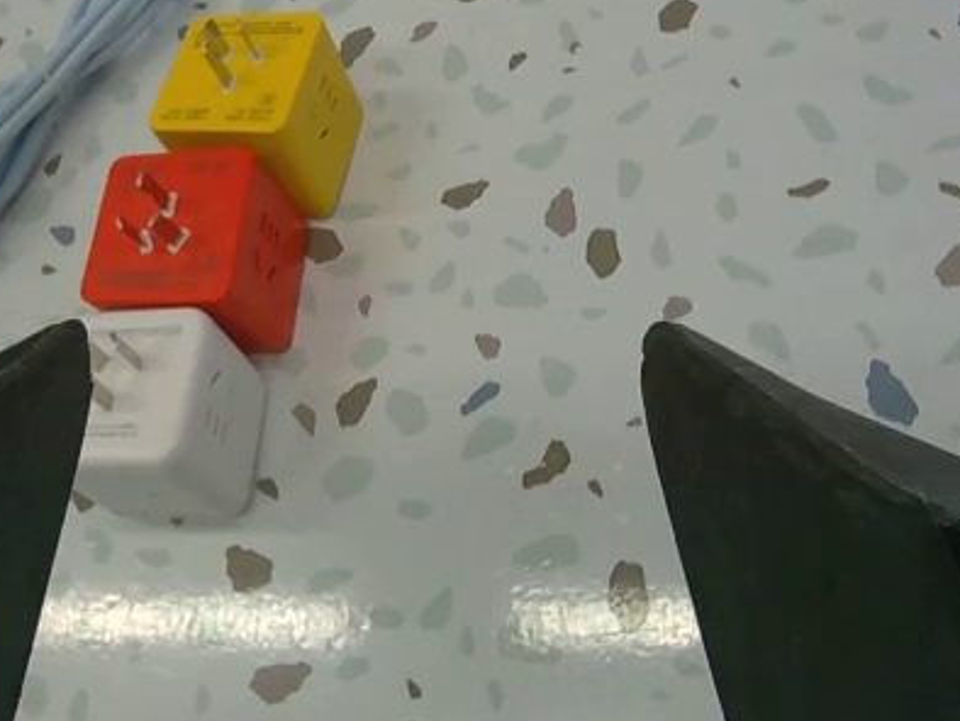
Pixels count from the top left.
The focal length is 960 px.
### Assess: does a 0.1 m forward motion of the gripper leave the fingertips short of the yellow plug adapter at 259,81?
Yes.

### Which sideways direction is away from the red plug adapter at 198,230 for the gripper, left or right?
Right.

### On screen, is the yellow plug adapter at 259,81 positioned down or up compared with the red plug adapter at 198,230?
Up.

### Which way sideways should the yellow plug adapter at 259,81 move so that it sits halfway across the photo horizontally?
Right.

### If the gripper were moved 0.07 m forward, would its fingertips stop short of the red plug adapter at 198,230?
Yes.

